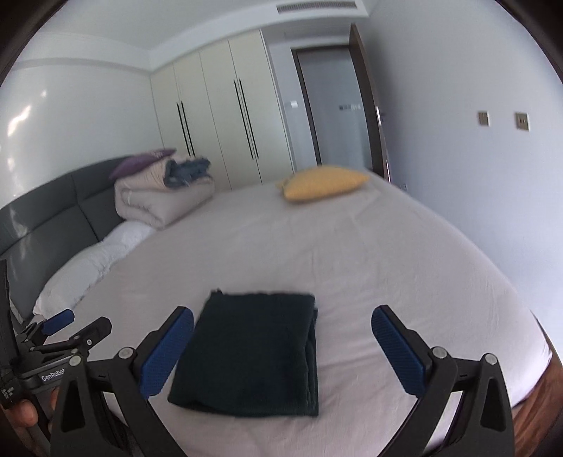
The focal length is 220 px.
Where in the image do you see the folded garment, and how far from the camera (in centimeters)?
(251, 351), 30.2 centimeters

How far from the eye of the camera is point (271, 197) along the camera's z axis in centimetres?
127.9

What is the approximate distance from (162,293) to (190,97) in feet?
7.110

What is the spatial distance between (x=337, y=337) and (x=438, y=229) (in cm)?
51.6

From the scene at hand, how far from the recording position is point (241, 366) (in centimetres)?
27.9

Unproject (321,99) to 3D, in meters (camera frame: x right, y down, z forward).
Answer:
(0.706, -2.574, 3.261)

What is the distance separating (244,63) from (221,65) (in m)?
0.244

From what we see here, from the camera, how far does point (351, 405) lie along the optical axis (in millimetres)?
235

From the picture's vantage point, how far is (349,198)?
3.263 feet

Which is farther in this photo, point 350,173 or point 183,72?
point 183,72

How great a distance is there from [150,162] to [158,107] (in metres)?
1.302

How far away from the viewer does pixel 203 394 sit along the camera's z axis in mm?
237

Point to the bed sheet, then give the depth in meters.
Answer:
(352, 253), 0.595 meters

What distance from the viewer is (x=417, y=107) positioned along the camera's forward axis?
5.030 feet

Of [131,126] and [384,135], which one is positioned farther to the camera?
[384,135]

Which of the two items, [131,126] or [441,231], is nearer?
[441,231]

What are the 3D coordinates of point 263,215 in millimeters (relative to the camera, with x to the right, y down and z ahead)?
(-92, -123, 1023)

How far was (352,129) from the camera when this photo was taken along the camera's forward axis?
354.0 centimetres

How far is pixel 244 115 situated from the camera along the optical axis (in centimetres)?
193.9
